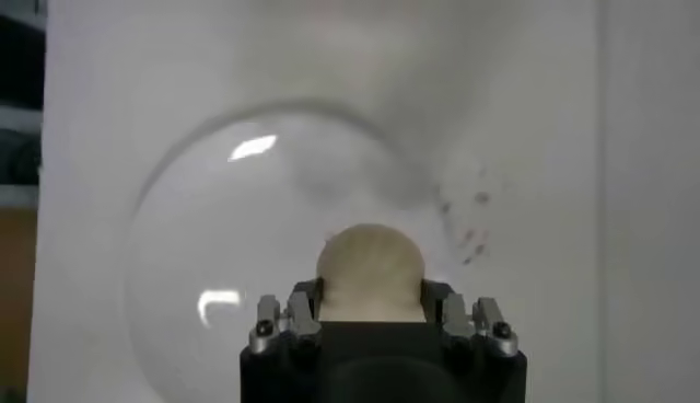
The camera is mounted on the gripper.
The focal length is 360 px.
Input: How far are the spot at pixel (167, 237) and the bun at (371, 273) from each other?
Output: about 22.9 centimetres
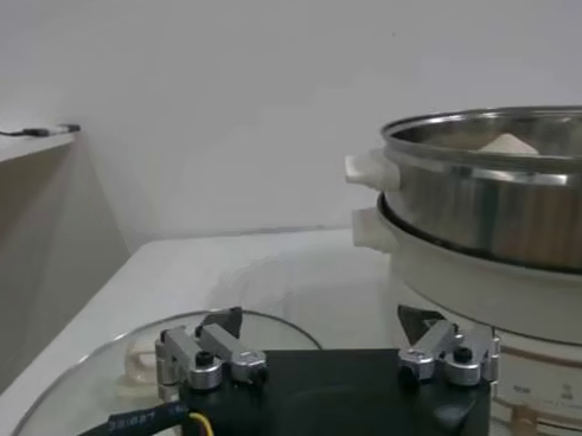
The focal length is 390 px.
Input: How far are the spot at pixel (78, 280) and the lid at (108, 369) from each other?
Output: about 44.4 centimetres
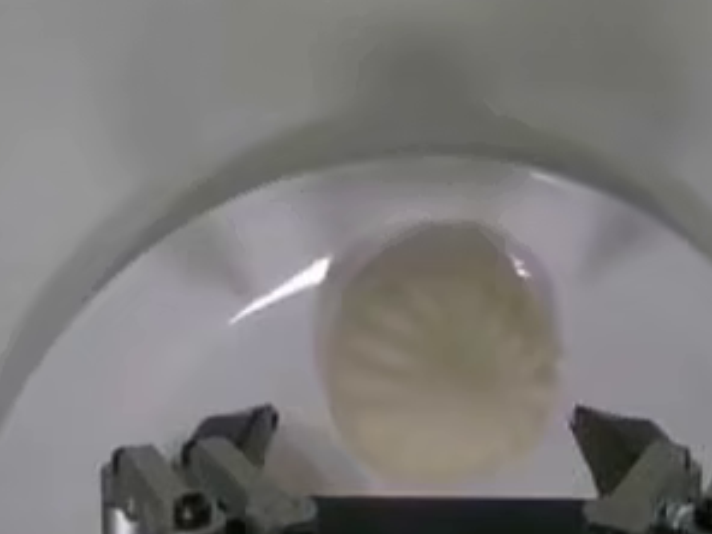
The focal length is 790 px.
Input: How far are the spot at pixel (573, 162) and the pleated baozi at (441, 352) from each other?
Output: about 8.5 centimetres
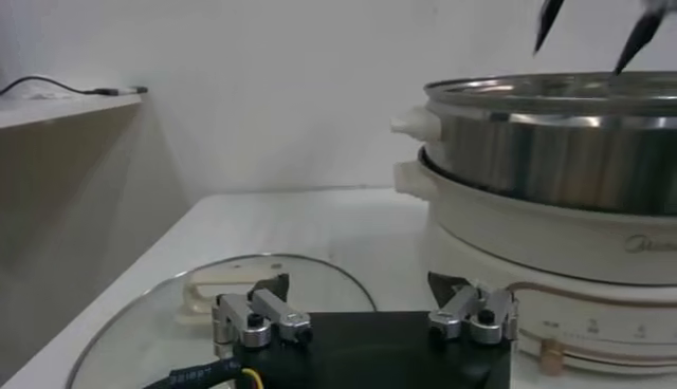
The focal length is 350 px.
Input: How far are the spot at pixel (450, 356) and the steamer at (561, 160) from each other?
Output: about 16.0 centimetres
